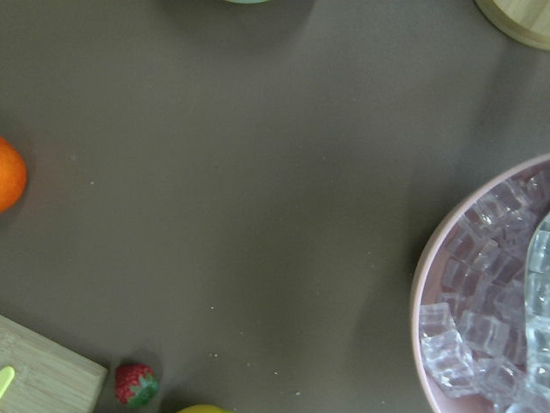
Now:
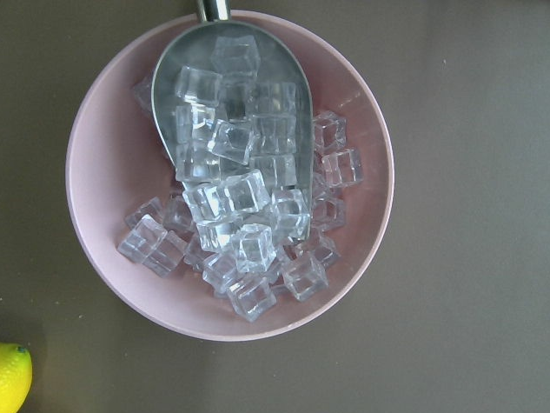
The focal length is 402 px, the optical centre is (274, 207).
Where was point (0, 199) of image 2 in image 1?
[239, 251]
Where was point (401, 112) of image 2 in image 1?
out of view
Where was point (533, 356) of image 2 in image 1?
out of view
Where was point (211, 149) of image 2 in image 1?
out of view
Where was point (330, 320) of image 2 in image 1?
out of view
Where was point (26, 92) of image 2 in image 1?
[294, 148]
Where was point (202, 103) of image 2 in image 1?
out of view
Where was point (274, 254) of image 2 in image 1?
out of view
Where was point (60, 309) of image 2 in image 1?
[275, 380]
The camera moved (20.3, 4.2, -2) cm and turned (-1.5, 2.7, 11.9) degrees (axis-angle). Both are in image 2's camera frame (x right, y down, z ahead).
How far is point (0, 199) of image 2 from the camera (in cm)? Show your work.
In image 1: (239, 251)
Lens distortion: small
With the camera's turn undone = (239, 251) rotated by (1.5, -2.7, -11.9) degrees = (229, 249)
Shift in x = 229 - 0 = 229 px
Pixels from centre = 229 - 274 = -45 px
Depth = (focal length * move right - pixels from centre * move ahead) / shift = (402 * 20.3 - (-45) * (-2)) / 229 = (8160.6 - 90) / 229 = 8070.6 / 229 = 35.2 cm
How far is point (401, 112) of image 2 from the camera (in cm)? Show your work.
In image 1: out of view, so can't triangulate
Depth: about 32.8 cm
